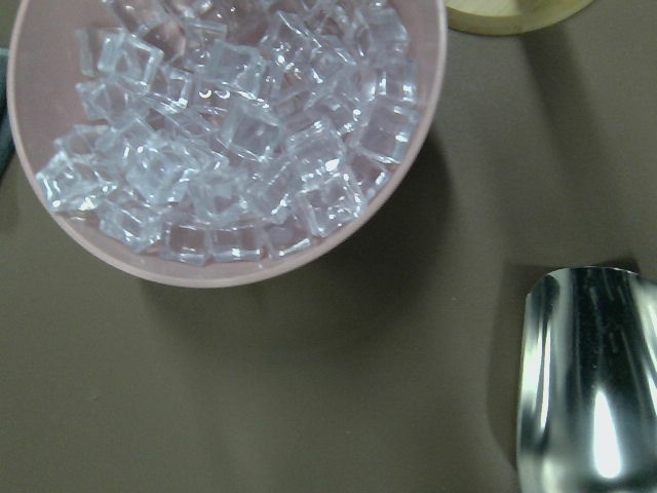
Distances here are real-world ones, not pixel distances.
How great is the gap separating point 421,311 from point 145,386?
0.184 metres

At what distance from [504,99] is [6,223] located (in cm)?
34.0

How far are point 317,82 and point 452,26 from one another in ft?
0.305

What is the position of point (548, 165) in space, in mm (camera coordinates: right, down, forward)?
(125, -45, 271)

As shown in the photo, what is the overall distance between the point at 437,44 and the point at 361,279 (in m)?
0.137

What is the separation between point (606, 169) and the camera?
0.873 feet

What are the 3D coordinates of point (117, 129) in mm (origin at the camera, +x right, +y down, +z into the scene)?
(-117, -63, 261)

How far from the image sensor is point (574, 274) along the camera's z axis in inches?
10.04

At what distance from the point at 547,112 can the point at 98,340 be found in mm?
315

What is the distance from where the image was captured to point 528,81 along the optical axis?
0.275 meters

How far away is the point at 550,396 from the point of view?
24.6 centimetres

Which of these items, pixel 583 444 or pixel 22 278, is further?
pixel 22 278

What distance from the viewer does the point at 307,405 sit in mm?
289

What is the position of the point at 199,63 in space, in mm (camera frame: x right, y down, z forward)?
(-76, -106, 276)

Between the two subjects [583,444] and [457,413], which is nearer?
[583,444]

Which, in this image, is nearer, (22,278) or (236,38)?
(236,38)

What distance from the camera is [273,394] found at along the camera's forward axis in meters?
0.293

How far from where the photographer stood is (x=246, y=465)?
0.965ft

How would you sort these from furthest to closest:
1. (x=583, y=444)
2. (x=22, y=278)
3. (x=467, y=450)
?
(x=22, y=278) > (x=467, y=450) > (x=583, y=444)

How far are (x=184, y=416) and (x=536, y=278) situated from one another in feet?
0.758

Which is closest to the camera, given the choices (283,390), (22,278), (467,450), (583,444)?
(583,444)

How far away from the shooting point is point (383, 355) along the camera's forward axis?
0.928 feet

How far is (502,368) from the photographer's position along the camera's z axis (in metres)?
0.271
